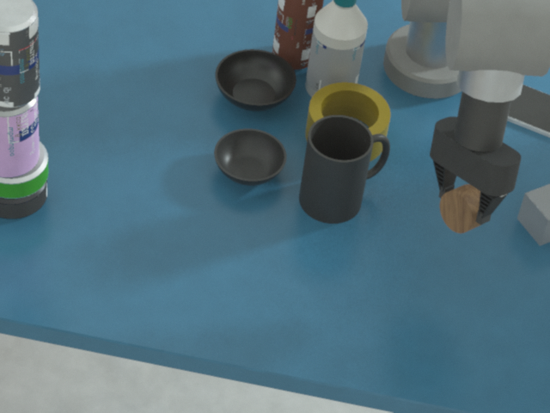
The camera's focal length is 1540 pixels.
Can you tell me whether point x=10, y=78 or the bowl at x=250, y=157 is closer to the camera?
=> Point x=10, y=78.
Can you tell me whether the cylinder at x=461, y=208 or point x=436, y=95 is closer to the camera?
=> The cylinder at x=461, y=208.
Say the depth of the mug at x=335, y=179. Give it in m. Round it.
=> 1.9 m.
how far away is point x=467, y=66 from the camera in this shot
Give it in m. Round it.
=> 1.6 m.
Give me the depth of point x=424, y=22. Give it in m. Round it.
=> 2.0 m.
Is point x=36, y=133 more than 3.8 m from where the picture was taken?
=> No.
